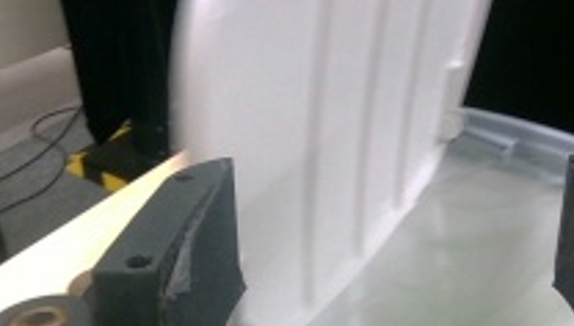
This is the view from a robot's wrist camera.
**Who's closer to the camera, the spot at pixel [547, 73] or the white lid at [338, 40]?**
The white lid at [338, 40].

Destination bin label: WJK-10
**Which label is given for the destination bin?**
The destination bin's label is WJK-10.

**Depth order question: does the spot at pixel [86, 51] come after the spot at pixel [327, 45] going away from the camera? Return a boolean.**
True

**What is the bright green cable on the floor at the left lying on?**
The cable is dark, not green; it's on a grey floor.

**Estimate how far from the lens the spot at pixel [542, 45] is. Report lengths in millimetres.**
951 millimeters.

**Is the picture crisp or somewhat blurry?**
Somewhat blurry

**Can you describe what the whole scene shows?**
A large white ridged panel stands upright in the middle of the view, above a pale, smooth surface with a raised rim. Dark gripper fingers show at the left and right edges. Behind them are black areas, a grey floor with a dark cable, and a yellow and black patch.

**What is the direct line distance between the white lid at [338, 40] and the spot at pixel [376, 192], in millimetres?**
85 millimeters.

